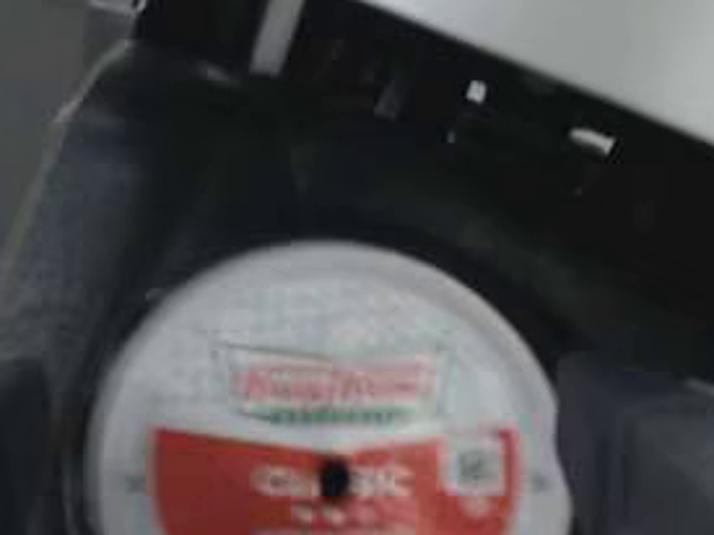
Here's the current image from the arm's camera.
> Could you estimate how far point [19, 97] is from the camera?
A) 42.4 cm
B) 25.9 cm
B)
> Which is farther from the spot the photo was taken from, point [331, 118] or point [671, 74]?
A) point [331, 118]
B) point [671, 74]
A)
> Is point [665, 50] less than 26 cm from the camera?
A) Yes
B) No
A)
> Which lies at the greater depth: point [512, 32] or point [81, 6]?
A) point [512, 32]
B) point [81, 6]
B)
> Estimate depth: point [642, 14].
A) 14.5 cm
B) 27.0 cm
A)
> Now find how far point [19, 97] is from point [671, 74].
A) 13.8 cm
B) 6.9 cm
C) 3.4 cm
A)
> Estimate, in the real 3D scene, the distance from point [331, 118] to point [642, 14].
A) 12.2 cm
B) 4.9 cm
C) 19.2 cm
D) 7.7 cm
B)
